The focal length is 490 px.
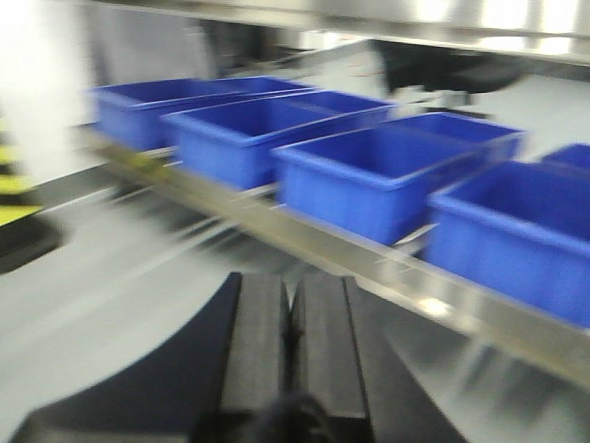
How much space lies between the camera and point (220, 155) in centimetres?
144.3

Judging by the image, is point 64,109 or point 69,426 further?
point 64,109

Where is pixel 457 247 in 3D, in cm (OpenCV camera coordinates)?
(33.0, 5.3, 101.8)

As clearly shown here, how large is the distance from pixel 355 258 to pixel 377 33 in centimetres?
50.7

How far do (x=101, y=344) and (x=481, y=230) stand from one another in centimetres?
100.8

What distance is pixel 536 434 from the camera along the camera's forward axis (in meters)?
1.145

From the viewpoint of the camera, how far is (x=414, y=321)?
1.477 m

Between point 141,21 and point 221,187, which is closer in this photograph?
point 221,187

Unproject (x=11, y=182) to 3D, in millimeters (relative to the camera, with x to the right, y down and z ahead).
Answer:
(-946, -132, 1633)

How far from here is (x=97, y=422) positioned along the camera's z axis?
2.55 inches

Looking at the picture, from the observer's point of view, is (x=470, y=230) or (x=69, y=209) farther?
(x=69, y=209)

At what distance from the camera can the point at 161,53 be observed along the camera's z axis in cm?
212.2

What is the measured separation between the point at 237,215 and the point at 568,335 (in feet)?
2.758

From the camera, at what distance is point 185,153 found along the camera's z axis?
154.3 centimetres

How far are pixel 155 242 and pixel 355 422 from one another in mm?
1794

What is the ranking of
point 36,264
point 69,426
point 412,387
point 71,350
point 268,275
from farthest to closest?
point 36,264, point 71,350, point 268,275, point 412,387, point 69,426

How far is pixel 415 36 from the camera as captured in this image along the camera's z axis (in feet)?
2.780

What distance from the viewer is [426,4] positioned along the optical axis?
32.02 inches

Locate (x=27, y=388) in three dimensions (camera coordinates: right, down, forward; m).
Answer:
(-0.648, 0.405, 1.206)

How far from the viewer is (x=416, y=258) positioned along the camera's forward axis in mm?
1137

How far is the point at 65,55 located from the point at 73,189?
54.2 centimetres

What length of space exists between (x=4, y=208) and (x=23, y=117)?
410 millimetres

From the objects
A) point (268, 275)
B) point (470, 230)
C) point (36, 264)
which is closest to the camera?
point (268, 275)
